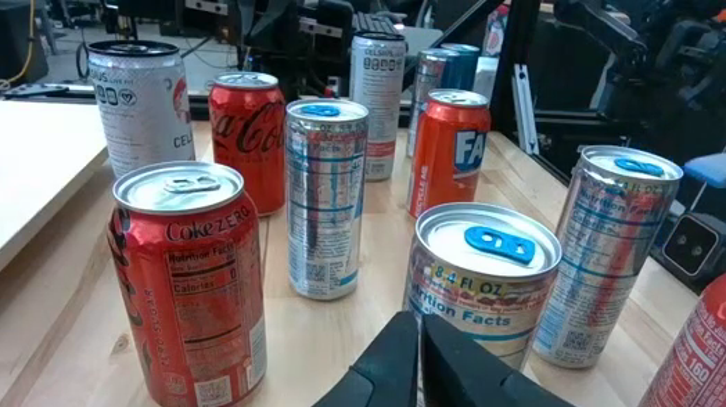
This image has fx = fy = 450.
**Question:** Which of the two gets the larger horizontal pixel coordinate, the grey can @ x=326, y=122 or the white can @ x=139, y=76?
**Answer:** the grey can

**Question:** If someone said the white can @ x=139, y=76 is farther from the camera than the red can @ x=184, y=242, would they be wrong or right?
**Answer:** right

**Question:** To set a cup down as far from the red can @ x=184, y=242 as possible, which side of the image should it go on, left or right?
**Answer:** right

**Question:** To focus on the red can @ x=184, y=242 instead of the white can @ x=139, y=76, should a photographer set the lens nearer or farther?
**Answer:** nearer

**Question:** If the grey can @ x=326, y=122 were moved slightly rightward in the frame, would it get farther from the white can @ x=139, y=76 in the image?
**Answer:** yes

